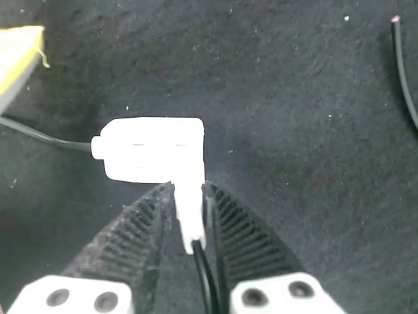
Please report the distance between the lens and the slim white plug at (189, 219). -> about 12.6 cm
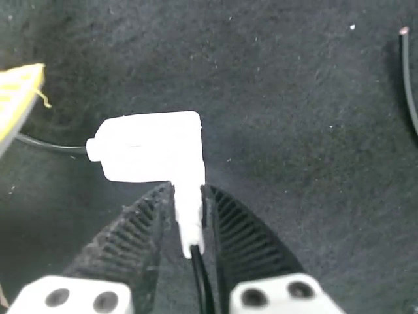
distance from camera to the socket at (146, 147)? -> about 13.6 cm
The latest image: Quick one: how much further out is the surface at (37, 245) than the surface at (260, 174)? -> about 3.1 cm
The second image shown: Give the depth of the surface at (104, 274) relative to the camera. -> about 8.1 cm
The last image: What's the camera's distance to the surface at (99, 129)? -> about 14.0 cm
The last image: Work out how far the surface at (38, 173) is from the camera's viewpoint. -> about 16.5 cm
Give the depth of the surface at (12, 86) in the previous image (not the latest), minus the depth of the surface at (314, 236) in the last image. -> -8.2 cm
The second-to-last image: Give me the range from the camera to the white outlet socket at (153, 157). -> about 13.8 cm
